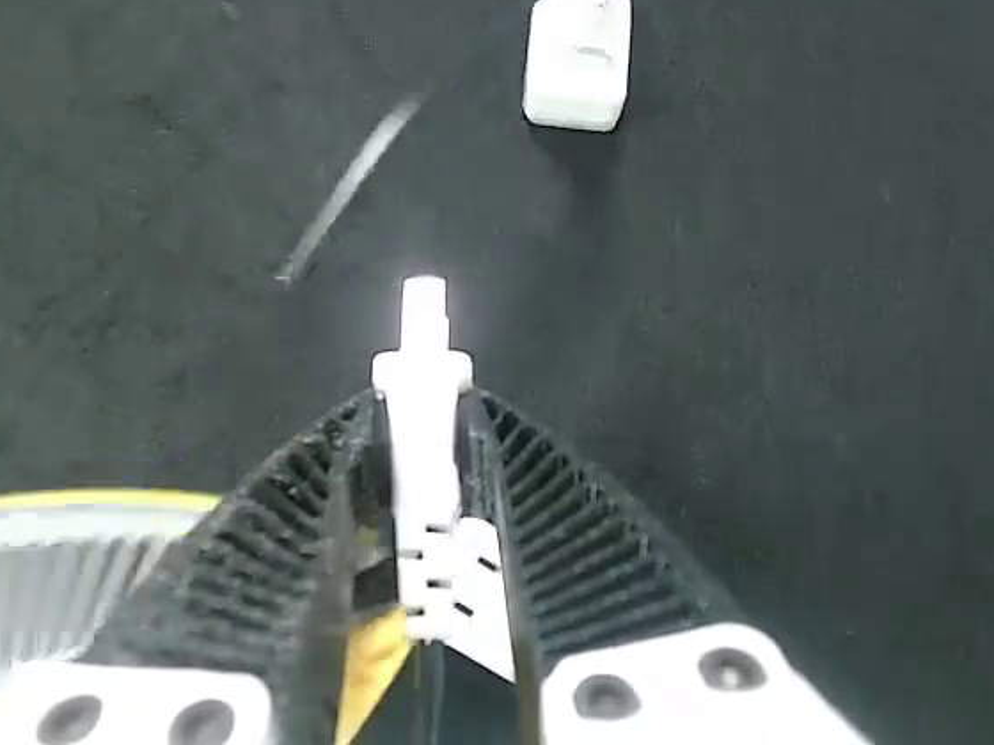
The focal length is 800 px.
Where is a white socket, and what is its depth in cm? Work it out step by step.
Position in the image: (579, 52)
Edges: (528, 39), (631, 48)
Apparent span = √((631 − 528)² + (48 − 39)²) = 103 px
Real span ≈ 3.0 cm
Depth = focal length × real span ÷ apparent span = 800 × 3.0 ÷ 103 = 23.3 cm
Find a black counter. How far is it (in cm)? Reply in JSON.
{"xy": [812, 339], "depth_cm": 23.7}
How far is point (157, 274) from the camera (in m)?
0.226
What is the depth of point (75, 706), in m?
0.070
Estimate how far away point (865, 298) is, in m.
0.241
